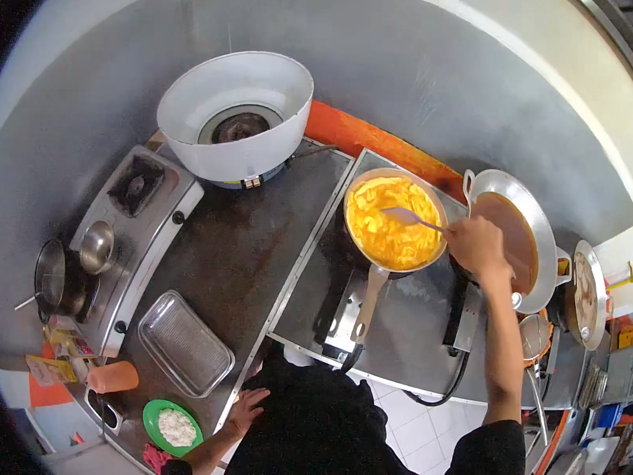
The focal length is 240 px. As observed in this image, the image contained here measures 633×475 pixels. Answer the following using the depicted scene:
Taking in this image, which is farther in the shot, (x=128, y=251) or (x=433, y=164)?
(x=433, y=164)

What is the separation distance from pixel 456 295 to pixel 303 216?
24.03 inches

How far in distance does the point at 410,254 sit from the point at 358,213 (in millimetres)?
180

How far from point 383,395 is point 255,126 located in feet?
5.35

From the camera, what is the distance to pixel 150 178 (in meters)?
0.68

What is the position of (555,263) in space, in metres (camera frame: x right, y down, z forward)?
(0.889, 0.105, 0.577)

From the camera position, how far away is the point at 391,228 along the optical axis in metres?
0.63

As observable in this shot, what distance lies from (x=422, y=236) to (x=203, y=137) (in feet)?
2.63

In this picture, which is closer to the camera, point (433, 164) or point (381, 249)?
point (381, 249)

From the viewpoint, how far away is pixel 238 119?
2.513 feet

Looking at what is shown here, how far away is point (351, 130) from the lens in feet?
3.33

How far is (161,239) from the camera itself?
0.66 m

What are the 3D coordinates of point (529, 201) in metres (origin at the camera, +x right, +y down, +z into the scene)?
(0.827, -0.137, 0.676)

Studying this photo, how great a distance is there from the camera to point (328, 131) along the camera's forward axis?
107.3 cm

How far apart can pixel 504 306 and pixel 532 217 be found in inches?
28.06

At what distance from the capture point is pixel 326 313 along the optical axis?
2.362ft

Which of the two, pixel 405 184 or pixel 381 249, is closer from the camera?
pixel 381 249

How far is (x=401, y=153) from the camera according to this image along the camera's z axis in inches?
39.06

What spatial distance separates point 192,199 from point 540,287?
124.3 cm

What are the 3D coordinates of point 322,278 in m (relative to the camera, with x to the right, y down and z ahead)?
(0.017, 0.126, 0.750)

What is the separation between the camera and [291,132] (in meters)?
0.62
